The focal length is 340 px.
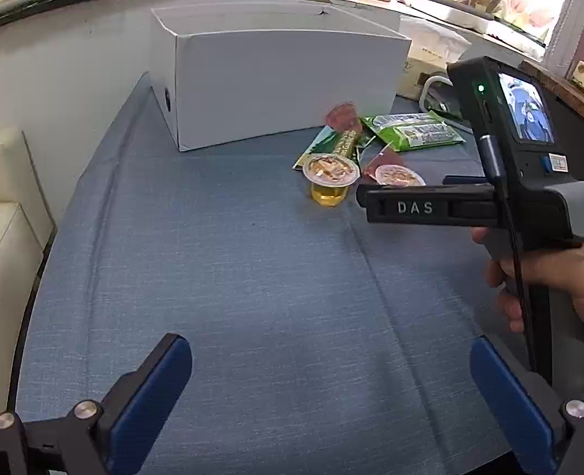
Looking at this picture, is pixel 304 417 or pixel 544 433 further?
pixel 304 417

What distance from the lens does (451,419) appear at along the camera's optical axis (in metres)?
0.171

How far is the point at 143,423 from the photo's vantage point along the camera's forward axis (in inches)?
2.99

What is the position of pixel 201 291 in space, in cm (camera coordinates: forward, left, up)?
(21.8, 6.0, -3.5)

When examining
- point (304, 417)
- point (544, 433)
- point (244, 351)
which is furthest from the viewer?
point (244, 351)

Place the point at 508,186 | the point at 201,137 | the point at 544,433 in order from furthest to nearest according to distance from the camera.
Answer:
1. the point at 201,137
2. the point at 508,186
3. the point at 544,433

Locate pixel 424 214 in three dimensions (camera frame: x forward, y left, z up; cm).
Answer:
(18.4, -7.6, 1.3)

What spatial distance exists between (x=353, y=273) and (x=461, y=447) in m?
0.143

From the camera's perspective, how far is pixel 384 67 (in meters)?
0.365

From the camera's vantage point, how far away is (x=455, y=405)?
0.580ft

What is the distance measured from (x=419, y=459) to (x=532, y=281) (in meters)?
0.119

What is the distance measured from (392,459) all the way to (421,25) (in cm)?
55.6

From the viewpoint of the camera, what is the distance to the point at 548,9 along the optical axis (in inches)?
21.10

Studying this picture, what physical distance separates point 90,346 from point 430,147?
41.5cm

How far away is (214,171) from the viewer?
0.305 meters

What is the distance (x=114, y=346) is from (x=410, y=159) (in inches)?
13.56

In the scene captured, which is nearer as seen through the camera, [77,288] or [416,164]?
[77,288]

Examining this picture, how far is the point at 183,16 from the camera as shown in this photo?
0.381m

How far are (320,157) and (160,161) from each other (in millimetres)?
155

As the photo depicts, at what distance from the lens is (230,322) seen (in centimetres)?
20.5

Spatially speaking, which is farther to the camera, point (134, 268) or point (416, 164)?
point (416, 164)

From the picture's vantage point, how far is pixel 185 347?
0.353 feet

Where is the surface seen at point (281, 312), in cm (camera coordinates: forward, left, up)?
(21.4, 0.7, -4.8)
